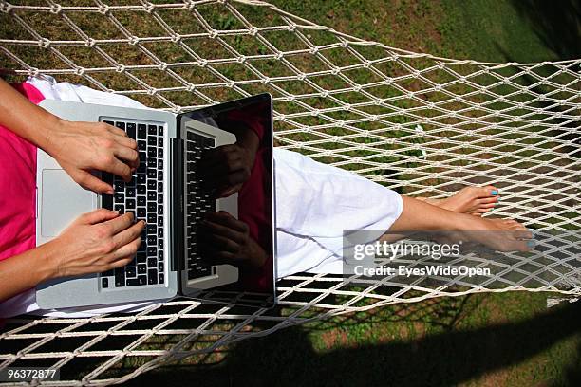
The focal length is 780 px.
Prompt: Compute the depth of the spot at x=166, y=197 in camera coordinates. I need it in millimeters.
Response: About 1241 mm

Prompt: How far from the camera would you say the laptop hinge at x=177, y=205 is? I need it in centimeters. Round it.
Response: About 124 cm

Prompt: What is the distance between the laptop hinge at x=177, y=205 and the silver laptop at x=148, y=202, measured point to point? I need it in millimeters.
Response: About 48 mm

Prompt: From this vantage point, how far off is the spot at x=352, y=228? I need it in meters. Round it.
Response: About 1.45 m

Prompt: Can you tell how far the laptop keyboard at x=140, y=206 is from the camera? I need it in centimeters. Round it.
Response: About 121 cm

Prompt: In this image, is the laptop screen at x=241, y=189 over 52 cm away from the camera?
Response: Yes

